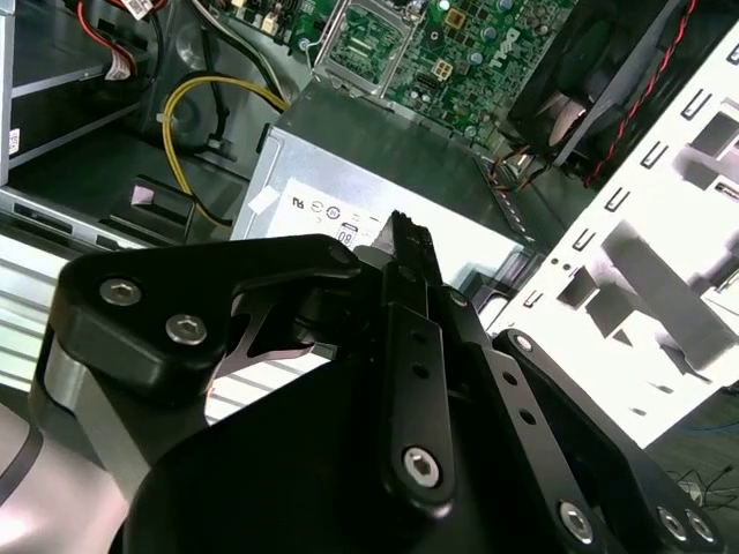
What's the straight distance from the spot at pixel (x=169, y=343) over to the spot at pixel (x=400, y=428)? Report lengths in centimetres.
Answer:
3.7
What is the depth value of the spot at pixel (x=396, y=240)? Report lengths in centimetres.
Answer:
14.2
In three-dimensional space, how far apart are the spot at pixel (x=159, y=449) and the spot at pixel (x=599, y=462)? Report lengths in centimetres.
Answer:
7.9
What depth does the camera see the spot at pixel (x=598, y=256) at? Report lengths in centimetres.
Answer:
40.0
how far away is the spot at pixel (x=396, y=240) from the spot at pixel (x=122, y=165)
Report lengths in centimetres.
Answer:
23.9
